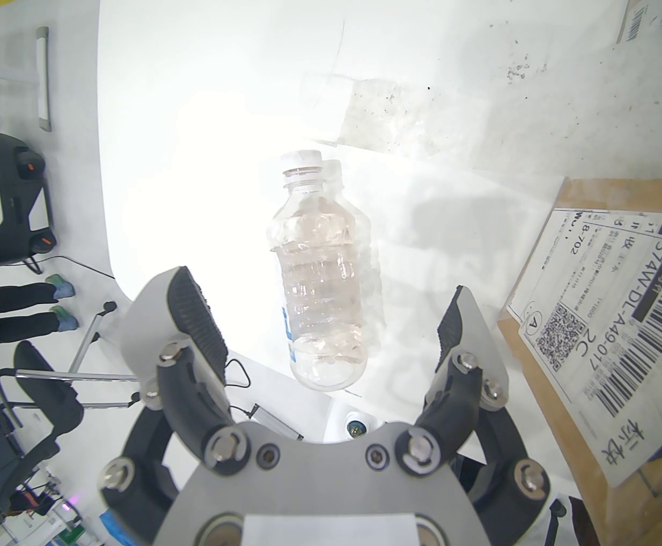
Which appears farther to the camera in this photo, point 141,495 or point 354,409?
point 354,409

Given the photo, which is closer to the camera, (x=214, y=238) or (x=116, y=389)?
(x=214, y=238)

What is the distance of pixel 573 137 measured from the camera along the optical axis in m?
0.153

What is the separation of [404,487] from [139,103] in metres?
0.366

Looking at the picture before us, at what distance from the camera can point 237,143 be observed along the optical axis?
0.228 metres

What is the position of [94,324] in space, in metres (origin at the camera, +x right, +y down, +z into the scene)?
(-1.275, 0.275, 1.290)

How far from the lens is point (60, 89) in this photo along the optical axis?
40.38 inches

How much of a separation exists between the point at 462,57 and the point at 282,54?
5.16 inches

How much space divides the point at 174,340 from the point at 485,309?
21.4 cm

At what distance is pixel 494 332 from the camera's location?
209 mm

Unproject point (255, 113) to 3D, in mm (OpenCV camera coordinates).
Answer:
(-65, -136, 215)

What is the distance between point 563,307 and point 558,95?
0.433 ft

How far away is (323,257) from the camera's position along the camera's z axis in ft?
0.570

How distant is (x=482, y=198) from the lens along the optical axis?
0.595ft

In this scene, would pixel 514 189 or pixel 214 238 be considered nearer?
pixel 514 189

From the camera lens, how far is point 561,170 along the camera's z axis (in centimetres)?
16.1

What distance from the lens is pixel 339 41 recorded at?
0.178 m

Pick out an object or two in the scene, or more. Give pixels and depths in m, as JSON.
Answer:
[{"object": "bottle", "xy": [321, 291], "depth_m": 0.178}]
